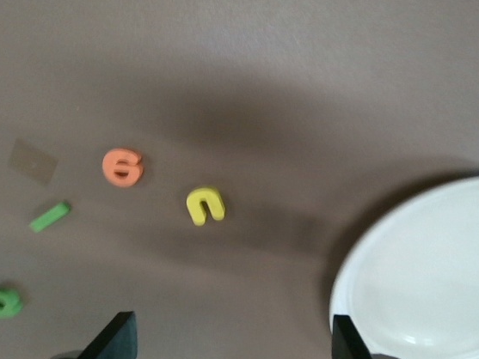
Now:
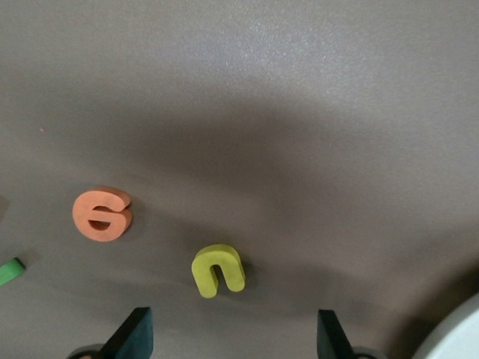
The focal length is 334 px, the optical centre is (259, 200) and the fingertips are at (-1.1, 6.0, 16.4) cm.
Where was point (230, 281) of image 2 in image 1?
[214, 213]
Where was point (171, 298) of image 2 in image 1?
[173, 227]
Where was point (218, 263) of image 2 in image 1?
[205, 200]
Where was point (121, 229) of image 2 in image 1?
[136, 178]
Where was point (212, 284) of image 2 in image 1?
[202, 215]
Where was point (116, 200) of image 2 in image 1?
[132, 157]
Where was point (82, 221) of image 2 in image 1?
[108, 172]
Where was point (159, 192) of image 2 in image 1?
[162, 150]
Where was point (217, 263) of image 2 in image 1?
[204, 200]
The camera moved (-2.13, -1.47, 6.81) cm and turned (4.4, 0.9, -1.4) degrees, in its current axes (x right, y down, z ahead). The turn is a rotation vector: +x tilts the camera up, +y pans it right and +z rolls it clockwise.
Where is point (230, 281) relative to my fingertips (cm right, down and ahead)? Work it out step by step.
In image 1: (214, 213)
Lens distortion: small
Without the rotation = (214, 213) rotated by (-4.4, -0.9, 1.4) degrees = (208, 238)
Disparity in y = 238 - 281 = -43 px
Pixels from centre = 238 - 200 = 38 px
Depth = (focal length * move down - pixels from centre * move ahead) / disparity = (334 * (-1.47) - 38 * 6.81) / (-43) = (-490.98 - 258.78) / (-43) = -749.76 / (-43) = 17.4 cm
Right of the camera = (x - centre x) * depth / focal length = (230 - 259) * 17.4 / 334 = -1.5 cm
Down from the camera = (y - centre y) * depth / focal length = (281 - 200) * 17.4 / 334 = 4.2 cm
From the fingertips = (right, down, depth) - fingertips = (-1.5, 4.2, 17.4) - (-1.1, 6.0, 16.4) = (-0.4, -1.8, 1.0) cm
Between the fingers? maybe
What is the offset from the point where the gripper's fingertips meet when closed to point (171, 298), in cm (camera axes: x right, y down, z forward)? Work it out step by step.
In image 1: (173, 227)
Lens distortion: small
Without the rotation = (173, 227) rotated by (-4.4, -0.9, 1.4) degrees = (166, 251)
Disparity in y = 251 - 298 = -47 px
Pixels from centre = 251 - 200 = 51 px
Depth = (focal length * move down - pixels from centre * move ahead) / disparity = (334 * (-1.47) - 51 * 6.81) / (-47) = (-490.98 - 347.31) / (-47) = -838.29 / (-47) = 17.8 cm
Right of the camera = (x - centre x) * depth / focal length = (171 - 259) * 17.8 / 334 = -4.7 cm
Down from the camera = (y - centre y) * depth / focal length = (298 - 200) * 17.8 / 334 = 5.2 cm
From the fingertips = (right, down, depth) - fingertips = (-4.7, 5.2, 17.8) - (-1.1, 6.0, 16.4) = (-3.6, -0.8, 1.4) cm
Between the fingers? no
